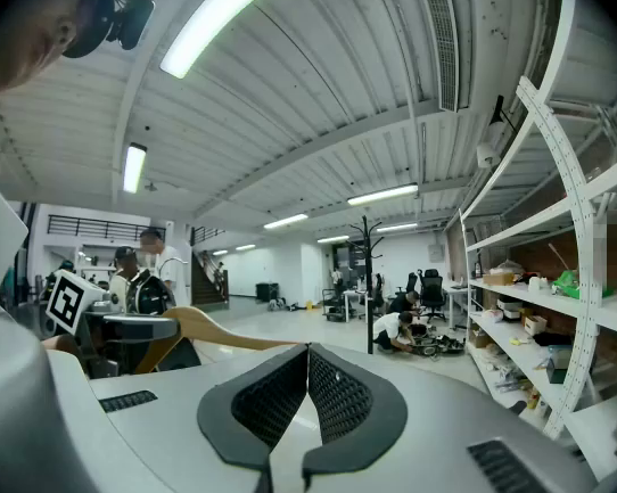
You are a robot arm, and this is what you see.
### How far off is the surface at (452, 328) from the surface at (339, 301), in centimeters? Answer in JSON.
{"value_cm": 261.9}

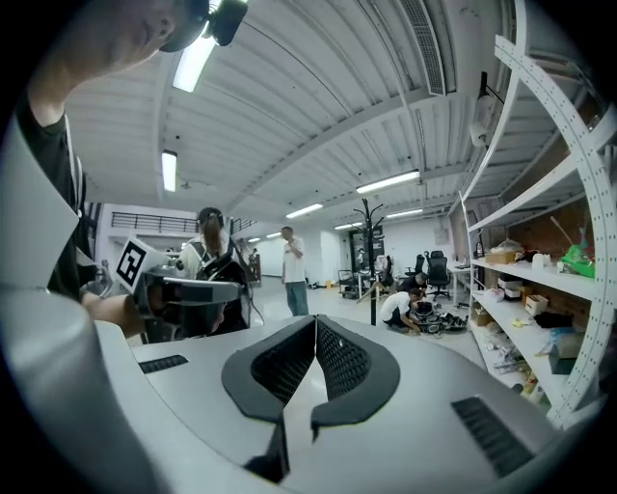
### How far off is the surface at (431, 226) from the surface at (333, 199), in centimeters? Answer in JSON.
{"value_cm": 400.8}

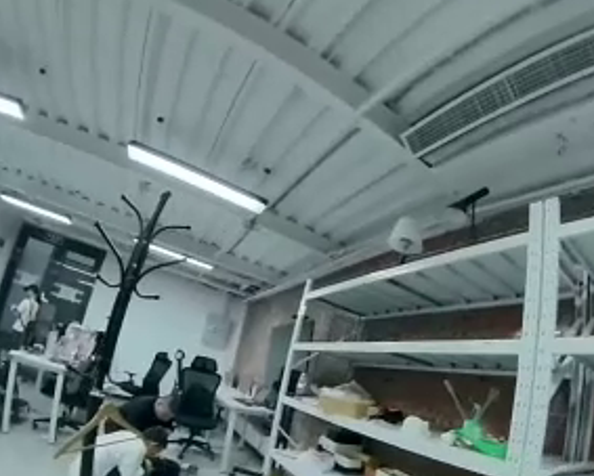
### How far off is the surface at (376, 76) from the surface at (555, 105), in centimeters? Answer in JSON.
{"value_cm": 101.5}

